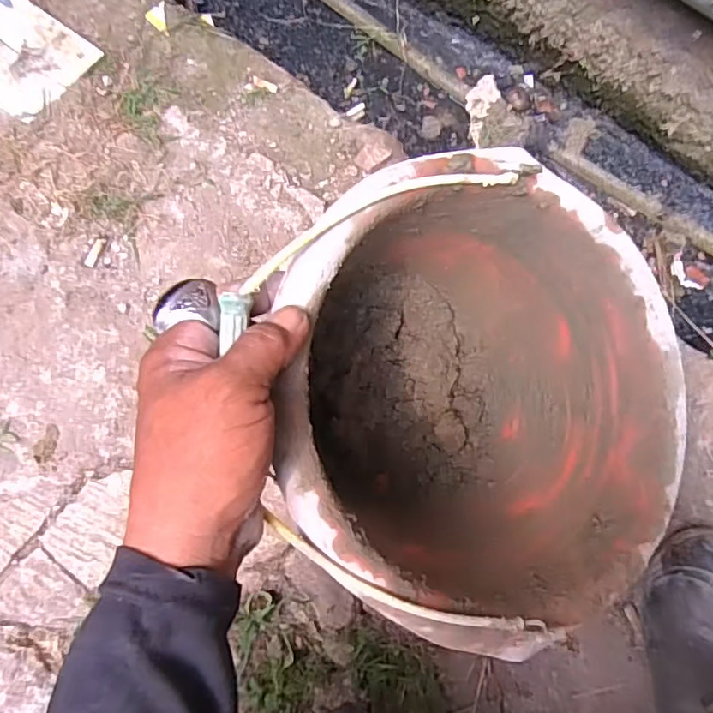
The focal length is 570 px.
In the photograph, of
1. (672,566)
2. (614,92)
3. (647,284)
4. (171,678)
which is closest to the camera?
(171,678)

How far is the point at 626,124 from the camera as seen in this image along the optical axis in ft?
2.334

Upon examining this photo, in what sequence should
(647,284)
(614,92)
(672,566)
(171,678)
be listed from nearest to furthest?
1. (171,678)
2. (647,284)
3. (672,566)
4. (614,92)

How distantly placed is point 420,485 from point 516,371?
12.7 centimetres

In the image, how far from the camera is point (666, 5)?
54.8 cm

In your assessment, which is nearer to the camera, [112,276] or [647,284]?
[647,284]

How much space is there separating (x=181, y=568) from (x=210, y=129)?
0.489 meters

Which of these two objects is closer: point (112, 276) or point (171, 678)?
point (171, 678)

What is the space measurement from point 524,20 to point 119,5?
45.8 centimetres

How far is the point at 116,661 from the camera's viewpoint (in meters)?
0.203

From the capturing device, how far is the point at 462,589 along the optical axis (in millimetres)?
332

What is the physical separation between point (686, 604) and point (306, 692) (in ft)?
1.096

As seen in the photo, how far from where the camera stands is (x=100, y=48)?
1.883 feet

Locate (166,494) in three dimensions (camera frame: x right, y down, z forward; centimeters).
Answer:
(-7.4, 5.3, 22.2)

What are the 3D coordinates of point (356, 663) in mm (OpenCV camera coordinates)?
(0, 271, 523)

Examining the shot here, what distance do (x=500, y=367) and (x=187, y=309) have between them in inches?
12.39

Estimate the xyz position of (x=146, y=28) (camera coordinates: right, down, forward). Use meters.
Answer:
(-0.225, -0.353, 0.586)

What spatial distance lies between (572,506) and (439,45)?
0.607 metres

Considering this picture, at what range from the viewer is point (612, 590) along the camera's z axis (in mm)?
355

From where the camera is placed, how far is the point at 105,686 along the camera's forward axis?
0.665ft

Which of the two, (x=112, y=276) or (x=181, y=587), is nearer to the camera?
(x=181, y=587)

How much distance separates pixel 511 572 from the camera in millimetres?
369

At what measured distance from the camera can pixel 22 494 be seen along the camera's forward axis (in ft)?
1.682
